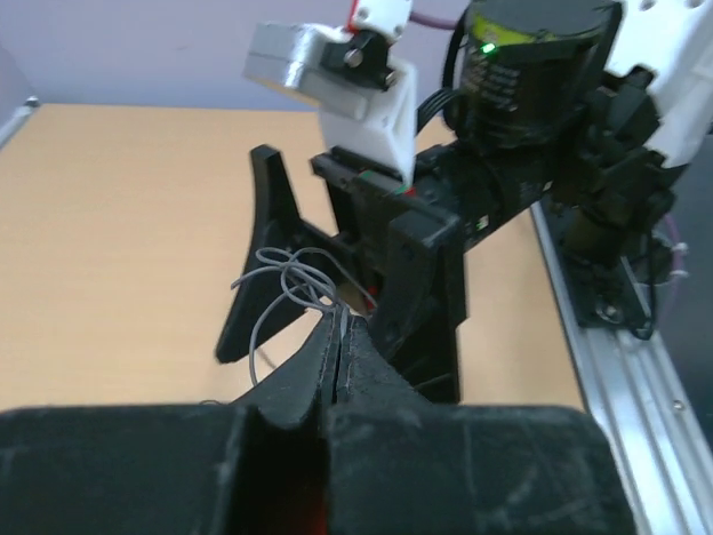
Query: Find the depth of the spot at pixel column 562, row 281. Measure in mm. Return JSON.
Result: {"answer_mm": 471}
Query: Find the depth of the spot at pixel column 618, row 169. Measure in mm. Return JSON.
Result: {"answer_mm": 253}
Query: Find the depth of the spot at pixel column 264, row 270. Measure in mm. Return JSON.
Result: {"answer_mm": 236}
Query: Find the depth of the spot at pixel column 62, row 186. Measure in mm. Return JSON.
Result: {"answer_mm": 560}
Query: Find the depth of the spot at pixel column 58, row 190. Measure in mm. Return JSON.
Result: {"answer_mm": 555}
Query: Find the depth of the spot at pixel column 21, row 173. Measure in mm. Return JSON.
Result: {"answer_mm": 575}
